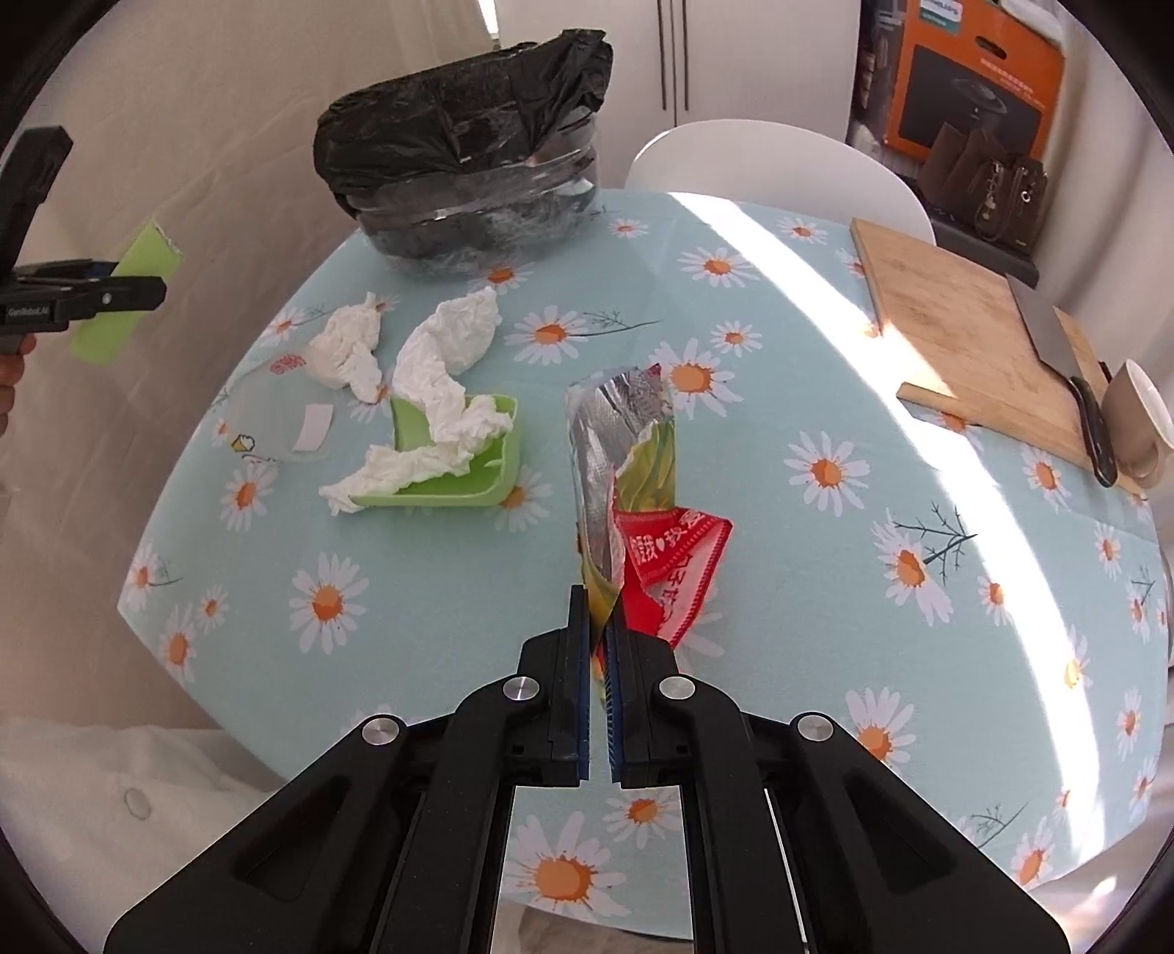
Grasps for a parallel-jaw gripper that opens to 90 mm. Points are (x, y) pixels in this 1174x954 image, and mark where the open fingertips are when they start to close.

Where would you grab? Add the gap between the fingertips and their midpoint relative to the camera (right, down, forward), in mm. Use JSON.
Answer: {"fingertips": [[305, 374], [393, 341]], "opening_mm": 85, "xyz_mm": [-191, -105, 315]}

